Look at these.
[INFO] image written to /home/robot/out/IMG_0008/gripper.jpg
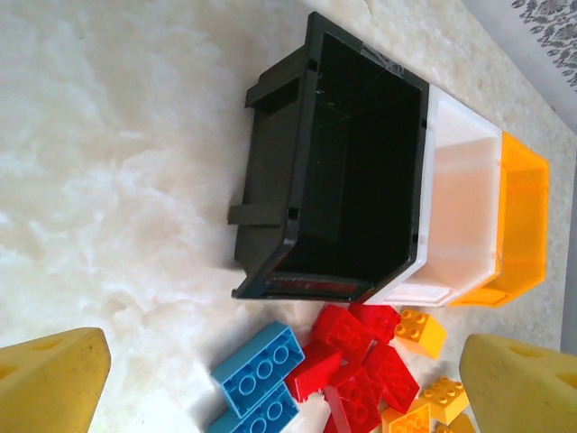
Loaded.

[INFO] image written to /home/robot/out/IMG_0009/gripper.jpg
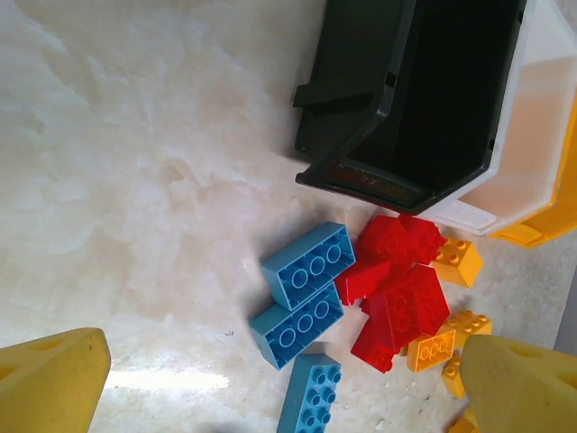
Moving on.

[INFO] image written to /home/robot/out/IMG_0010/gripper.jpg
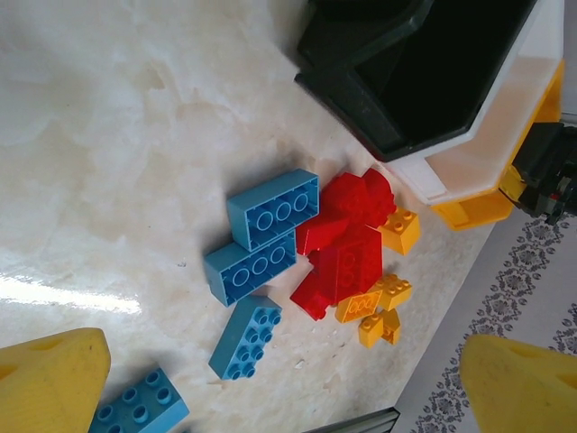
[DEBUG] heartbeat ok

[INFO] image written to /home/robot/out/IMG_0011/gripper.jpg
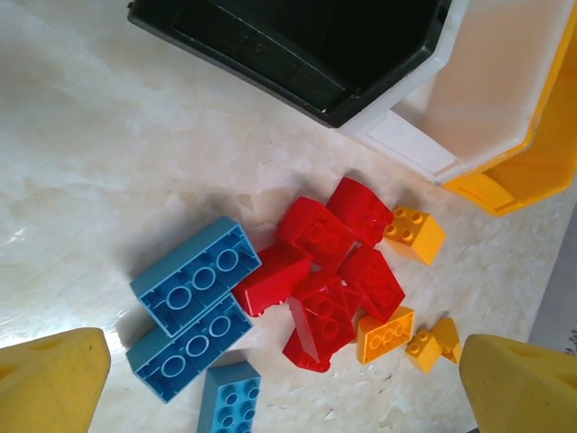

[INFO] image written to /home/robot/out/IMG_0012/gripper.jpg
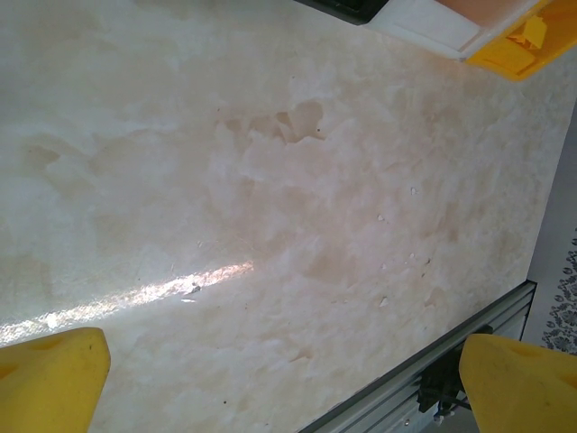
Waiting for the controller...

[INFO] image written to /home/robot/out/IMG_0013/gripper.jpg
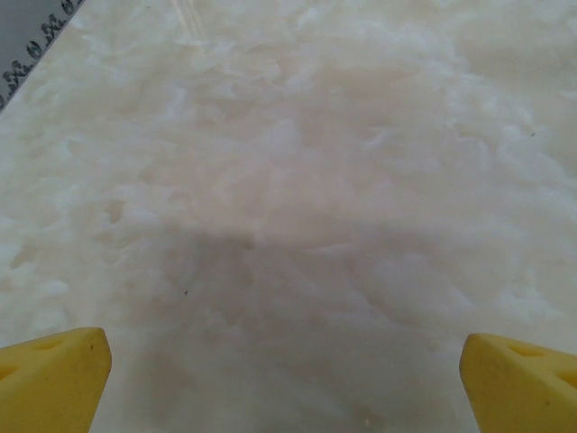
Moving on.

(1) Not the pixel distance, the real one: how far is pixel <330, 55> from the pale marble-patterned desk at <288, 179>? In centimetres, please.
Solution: Roughly 8.8 cm.
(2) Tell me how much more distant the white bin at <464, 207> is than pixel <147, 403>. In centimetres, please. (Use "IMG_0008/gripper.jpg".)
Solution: Roughly 12.6 cm.
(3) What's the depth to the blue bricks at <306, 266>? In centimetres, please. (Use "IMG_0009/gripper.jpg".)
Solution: Roughly 23.9 cm.
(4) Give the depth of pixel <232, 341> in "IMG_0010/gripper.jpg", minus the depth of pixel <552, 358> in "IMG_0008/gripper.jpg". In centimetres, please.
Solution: 19.2 cm.
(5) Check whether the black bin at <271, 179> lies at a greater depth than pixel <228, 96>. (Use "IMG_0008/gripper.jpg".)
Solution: No.
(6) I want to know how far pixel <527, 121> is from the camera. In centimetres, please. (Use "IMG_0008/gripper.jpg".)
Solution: Roughly 56.3 cm.
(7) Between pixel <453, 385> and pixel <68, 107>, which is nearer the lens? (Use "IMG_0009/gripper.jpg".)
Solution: Pixel <68, 107>.
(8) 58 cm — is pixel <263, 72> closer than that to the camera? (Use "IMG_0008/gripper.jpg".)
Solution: Yes.
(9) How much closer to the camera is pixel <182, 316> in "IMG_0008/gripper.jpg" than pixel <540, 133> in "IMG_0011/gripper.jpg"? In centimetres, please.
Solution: 9.1 cm.
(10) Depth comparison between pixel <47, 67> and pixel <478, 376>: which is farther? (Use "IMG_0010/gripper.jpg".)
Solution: Pixel <47, 67>.
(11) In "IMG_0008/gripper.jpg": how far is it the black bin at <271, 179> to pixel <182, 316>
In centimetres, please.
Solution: Roughly 11.1 cm.
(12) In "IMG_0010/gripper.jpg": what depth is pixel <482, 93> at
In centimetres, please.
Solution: Roughly 24.3 cm.
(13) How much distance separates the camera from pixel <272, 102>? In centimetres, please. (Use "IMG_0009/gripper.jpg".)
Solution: Roughly 22.9 cm.
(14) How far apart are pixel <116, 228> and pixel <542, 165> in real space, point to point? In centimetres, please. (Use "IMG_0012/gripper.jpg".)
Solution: Roughly 62.9 cm.
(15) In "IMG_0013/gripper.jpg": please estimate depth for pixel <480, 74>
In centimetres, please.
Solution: Roughly 18.8 cm.
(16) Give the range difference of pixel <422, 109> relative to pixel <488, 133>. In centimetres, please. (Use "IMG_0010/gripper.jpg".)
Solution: Roughly -8.5 cm.
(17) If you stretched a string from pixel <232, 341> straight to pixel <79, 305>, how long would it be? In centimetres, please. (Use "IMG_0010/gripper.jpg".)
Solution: Roughly 11.6 cm.
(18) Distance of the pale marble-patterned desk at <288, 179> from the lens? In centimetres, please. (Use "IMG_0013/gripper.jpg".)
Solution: Roughly 17.3 cm.
